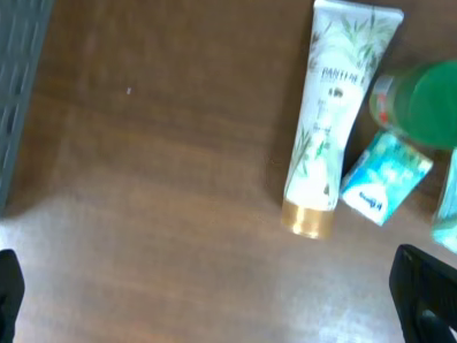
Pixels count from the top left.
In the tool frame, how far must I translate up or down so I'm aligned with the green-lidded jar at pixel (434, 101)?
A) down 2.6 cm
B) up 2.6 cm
A) down 2.6 cm
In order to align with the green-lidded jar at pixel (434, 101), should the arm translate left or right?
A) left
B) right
B) right
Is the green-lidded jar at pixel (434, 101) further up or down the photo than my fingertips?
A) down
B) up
B) up
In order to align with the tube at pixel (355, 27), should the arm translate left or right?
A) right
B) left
A) right
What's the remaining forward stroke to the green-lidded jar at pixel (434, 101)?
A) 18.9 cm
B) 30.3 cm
A) 18.9 cm
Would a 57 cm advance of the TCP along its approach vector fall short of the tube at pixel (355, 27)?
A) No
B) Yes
A) No
